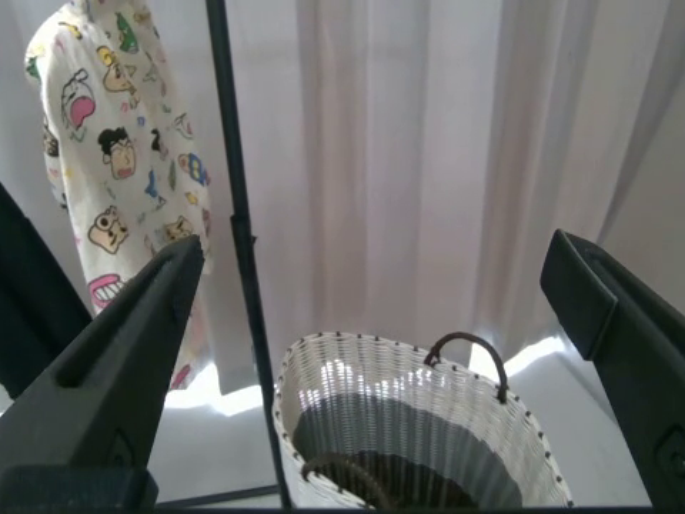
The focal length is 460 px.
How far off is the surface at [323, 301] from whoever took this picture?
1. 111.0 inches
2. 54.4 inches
2
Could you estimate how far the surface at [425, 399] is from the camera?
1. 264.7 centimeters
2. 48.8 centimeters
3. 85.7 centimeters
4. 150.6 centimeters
3
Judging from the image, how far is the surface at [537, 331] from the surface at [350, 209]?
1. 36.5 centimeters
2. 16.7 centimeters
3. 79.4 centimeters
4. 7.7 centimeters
3
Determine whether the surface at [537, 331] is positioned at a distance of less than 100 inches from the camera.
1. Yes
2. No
1
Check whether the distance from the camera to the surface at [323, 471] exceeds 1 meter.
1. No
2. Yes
1
